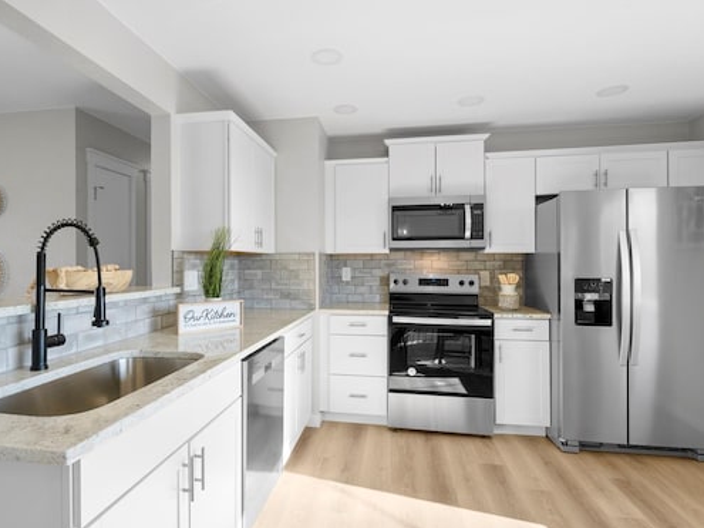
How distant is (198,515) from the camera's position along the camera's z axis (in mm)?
1363

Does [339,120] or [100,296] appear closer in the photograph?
[100,296]

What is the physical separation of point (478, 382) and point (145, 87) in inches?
113

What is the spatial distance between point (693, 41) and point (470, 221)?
1577mm

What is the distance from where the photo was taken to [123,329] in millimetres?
1865

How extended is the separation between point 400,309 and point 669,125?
272 cm

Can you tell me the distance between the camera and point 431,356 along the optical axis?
3.22 metres

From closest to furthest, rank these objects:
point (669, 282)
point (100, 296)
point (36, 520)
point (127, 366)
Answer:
1. point (36, 520)
2. point (100, 296)
3. point (127, 366)
4. point (669, 282)

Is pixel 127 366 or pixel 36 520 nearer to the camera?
pixel 36 520

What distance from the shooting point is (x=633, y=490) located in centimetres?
252

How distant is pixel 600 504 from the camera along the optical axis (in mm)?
2351

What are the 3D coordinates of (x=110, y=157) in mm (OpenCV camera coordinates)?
(-2094, -921, 3476)

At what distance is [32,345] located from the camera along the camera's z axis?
1285 millimetres

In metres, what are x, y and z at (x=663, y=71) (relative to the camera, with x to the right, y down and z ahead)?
(1.87, -1.16, 2.76)

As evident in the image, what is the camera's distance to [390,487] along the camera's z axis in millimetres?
2401

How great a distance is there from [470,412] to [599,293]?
120cm

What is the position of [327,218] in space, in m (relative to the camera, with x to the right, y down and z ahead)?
(-0.22, -0.39, 3.63)

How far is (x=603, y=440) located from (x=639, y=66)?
235 cm

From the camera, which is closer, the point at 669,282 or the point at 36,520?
the point at 36,520

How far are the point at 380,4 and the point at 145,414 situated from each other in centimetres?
189

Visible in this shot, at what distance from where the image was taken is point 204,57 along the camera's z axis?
7.56 ft

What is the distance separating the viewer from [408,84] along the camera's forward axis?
2.80 meters

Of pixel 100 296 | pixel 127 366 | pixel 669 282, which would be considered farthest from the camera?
pixel 669 282
